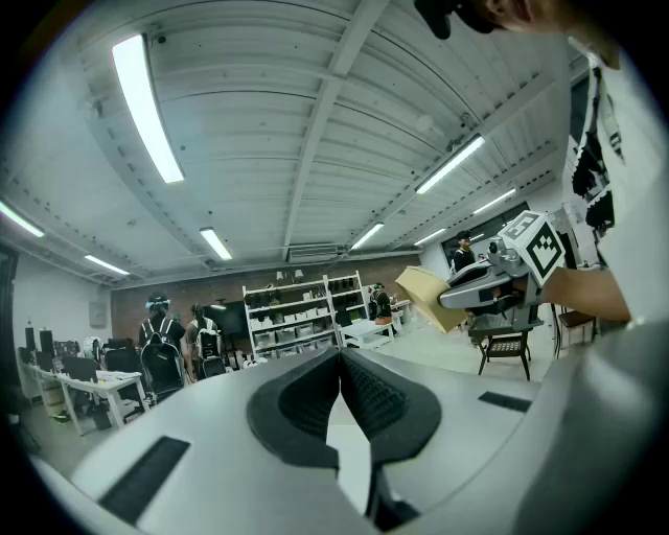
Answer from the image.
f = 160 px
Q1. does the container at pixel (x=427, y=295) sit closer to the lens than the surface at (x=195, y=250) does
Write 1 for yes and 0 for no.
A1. 1

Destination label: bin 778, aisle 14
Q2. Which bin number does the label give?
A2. The label gives bin 778.

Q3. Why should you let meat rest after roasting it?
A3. So it keeps its juices

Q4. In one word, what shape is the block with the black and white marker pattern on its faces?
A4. Cube

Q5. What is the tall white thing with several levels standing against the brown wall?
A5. It is a shelving unit with items stored on it.

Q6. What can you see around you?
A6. I can see people, desks, white shelves holding various items, a chair, ceiling lights, and a hand-held gripper holding something yellowish.

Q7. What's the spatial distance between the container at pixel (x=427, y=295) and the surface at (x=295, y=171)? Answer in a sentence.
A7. They're about 2.19 m apart.

